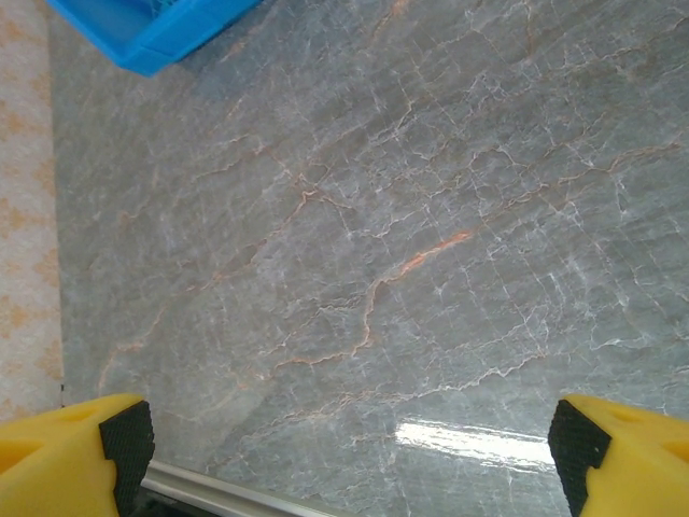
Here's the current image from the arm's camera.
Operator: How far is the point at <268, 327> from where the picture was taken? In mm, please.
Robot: Around 354mm.
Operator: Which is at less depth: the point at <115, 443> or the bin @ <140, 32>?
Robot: I'd say the point at <115, 443>.
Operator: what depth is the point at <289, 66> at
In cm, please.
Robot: That's 34.4cm.
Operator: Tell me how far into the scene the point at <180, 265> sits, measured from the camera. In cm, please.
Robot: 42.2cm from the camera.
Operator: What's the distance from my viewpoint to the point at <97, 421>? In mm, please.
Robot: It's about 76mm away.
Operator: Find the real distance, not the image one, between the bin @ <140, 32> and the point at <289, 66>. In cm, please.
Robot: My estimate is 16.9cm.
